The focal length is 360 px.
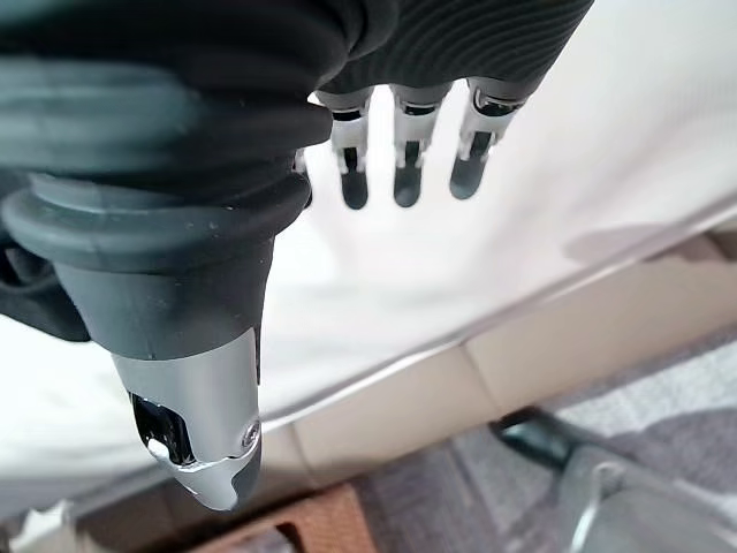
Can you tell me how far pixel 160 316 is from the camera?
0.06 m

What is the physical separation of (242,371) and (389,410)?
0.35 meters

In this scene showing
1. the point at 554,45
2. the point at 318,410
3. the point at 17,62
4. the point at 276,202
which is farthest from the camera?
the point at 318,410

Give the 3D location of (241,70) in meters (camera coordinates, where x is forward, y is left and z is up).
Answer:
(0.049, 0.015, 0.030)

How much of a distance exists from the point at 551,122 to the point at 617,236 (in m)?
0.15

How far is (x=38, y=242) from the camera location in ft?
0.17

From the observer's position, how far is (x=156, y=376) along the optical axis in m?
0.07

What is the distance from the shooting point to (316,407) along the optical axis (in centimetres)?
41.4

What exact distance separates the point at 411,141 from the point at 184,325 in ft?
0.42

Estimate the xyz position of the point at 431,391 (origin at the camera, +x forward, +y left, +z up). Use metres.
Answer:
(0.398, -0.085, -0.105)

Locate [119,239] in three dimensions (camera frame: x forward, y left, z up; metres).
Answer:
(0.052, 0.033, 0.008)

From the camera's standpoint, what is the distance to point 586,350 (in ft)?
1.19

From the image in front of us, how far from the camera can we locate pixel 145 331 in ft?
0.21

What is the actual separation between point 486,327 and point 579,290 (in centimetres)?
9.2

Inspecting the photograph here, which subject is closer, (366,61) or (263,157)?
(263,157)

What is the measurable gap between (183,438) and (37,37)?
7.0cm

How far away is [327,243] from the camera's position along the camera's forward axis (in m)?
0.27

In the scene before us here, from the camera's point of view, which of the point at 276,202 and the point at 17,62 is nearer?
the point at 17,62

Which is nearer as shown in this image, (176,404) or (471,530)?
(176,404)

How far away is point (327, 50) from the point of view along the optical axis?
6.0 centimetres

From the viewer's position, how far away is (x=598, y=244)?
1.063ft

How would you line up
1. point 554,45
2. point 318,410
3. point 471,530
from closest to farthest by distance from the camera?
point 554,45, point 318,410, point 471,530

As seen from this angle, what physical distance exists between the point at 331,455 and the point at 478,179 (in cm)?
36.1
